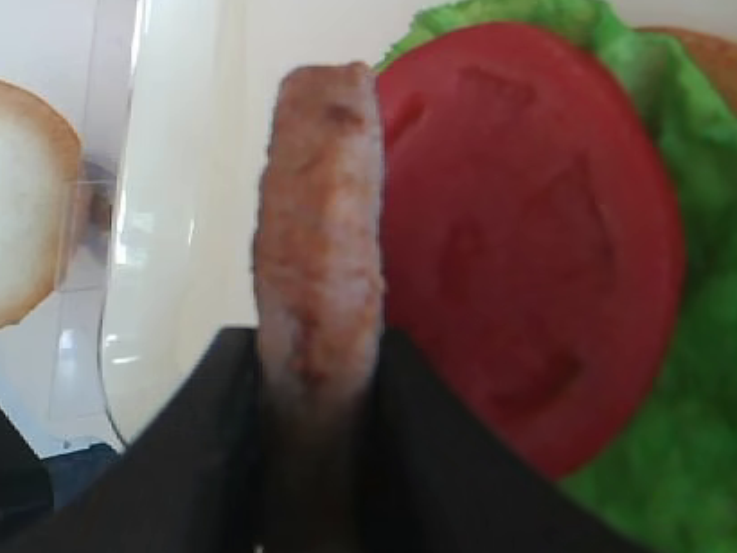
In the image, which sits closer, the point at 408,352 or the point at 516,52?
the point at 408,352

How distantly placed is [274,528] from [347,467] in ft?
0.04

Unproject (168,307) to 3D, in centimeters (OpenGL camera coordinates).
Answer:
(-6.8, -1.1, -29.8)

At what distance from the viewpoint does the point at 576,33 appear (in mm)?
151

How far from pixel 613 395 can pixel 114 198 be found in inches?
7.33

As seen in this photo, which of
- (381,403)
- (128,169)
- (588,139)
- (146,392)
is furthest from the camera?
(146,392)

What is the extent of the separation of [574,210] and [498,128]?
0.02 meters

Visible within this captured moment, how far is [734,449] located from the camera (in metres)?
0.14

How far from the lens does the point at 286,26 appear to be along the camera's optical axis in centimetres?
24.3

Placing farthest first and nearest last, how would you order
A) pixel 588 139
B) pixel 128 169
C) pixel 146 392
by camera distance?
pixel 146 392
pixel 128 169
pixel 588 139

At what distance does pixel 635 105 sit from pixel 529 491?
0.08 m

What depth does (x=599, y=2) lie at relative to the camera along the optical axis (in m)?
0.15

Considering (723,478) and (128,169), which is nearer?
(723,478)

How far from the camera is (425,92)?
167 millimetres

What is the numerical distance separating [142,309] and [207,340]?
0.03 meters

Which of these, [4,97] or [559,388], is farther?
[4,97]

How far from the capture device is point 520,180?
0.15m

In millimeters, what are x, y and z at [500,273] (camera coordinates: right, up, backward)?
(24, 1, -160)

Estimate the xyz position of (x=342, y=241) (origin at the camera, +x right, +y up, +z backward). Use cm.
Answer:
(-0.3, 0.4, -10.4)

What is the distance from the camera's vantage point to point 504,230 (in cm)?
15.8

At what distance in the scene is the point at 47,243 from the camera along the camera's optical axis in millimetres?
318

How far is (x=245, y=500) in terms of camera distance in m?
0.10

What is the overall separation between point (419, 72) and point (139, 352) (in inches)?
6.81
